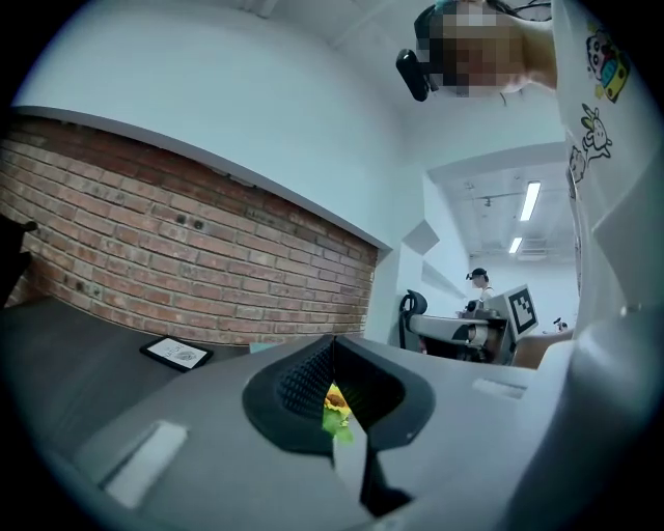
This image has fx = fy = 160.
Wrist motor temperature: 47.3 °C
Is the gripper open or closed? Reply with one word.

Closed

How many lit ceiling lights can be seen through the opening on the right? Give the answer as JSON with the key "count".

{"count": 2}

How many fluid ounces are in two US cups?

There are 16 US fluid ounces in two US cups.

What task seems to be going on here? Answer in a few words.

Handling a yellow flower

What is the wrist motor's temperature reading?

The wrist motor's temperature reads 47.3 °C.

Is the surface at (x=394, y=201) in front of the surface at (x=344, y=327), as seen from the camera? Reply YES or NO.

NO

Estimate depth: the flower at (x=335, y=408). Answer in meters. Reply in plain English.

The image puts the flower at (x=335, y=408) at a depth of 0.173 meters.

